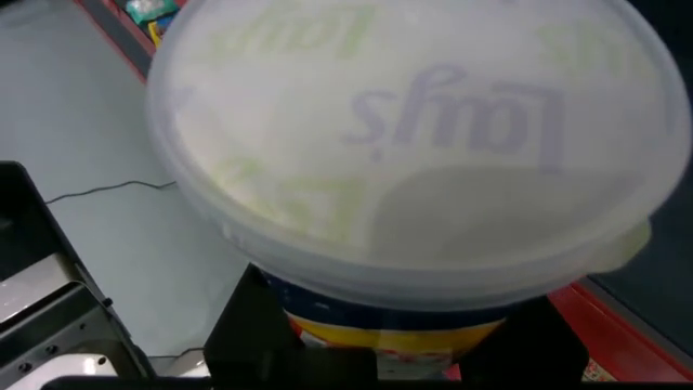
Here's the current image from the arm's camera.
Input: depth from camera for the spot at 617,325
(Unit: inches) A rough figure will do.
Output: 9 in
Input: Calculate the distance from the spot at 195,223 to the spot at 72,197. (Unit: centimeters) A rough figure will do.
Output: 54 cm
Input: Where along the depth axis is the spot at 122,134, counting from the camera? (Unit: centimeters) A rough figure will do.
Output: 148 cm
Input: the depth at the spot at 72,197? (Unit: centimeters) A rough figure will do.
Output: 137 cm
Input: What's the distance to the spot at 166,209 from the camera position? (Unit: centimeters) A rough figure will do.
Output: 131 cm
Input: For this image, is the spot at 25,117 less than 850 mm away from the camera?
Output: no
